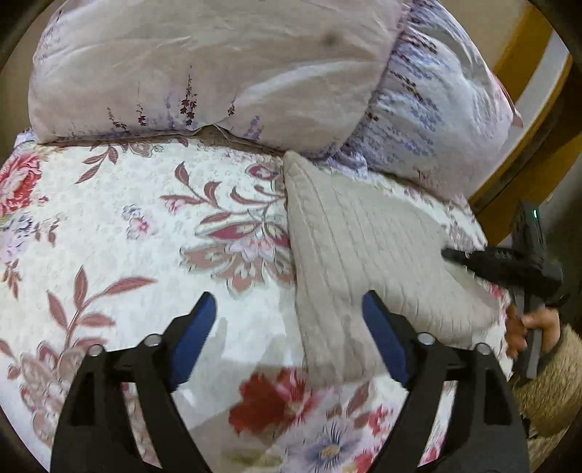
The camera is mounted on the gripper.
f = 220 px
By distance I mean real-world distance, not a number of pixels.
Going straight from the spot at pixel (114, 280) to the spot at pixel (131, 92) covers 21.5 centimetres.
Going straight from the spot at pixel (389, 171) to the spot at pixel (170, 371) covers 43.2 centimetres.
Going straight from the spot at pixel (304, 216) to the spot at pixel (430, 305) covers 14.4 centimetres.
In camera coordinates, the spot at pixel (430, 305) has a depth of 16.8 centimetres.
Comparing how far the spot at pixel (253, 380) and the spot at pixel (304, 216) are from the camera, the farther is the spot at pixel (304, 216).
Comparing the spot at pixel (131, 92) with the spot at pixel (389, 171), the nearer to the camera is the spot at pixel (131, 92).
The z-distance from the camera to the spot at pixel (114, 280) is 12.9 centimetres.
